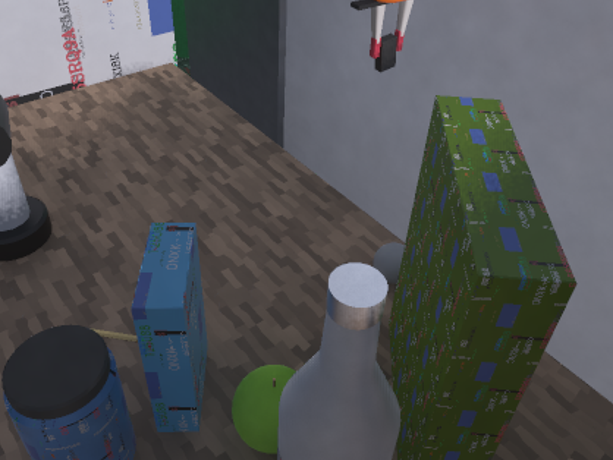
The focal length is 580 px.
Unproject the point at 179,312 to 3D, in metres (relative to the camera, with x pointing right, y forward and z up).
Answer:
(-0.095, 0.440, -0.062)

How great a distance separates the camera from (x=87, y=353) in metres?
0.448

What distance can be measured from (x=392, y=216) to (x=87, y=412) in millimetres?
894

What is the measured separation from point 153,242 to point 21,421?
159 millimetres

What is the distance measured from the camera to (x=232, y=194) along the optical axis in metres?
0.815

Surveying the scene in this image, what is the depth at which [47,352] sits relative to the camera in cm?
44.8

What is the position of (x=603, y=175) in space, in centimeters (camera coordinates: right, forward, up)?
(42.2, 82.0, 7.9)

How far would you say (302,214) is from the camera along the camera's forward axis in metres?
0.789

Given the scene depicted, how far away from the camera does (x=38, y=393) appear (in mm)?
422

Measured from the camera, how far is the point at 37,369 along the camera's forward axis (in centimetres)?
43.6

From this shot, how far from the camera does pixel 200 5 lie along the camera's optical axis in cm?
217.9

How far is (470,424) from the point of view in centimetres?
41.4

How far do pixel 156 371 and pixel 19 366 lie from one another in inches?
4.07

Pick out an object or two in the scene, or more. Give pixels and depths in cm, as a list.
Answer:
- bottle (338, 416): 33.1 cm
- box (172, 325): 45.0 cm
- ball (389, 261): 67.2 cm
